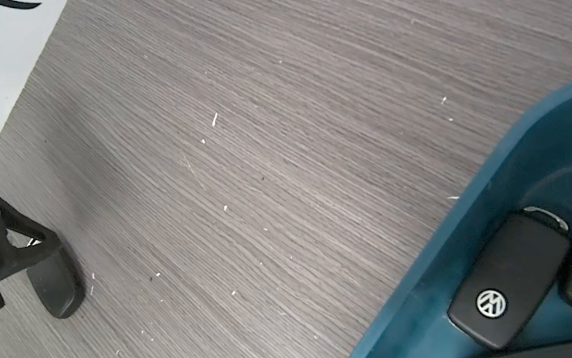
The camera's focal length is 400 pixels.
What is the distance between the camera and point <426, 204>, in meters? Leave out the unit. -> 0.241
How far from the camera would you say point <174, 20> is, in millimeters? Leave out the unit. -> 380
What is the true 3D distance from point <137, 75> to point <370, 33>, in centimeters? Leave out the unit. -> 21.6
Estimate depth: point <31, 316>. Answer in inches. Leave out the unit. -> 14.2
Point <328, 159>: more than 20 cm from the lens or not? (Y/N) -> Y
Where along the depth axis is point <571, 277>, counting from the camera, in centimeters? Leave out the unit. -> 18.1
